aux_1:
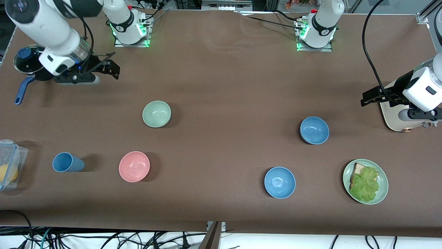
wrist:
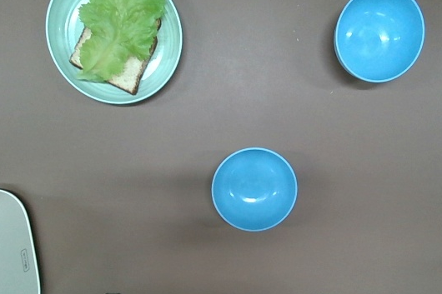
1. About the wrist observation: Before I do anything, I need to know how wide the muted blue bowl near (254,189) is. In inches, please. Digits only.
5
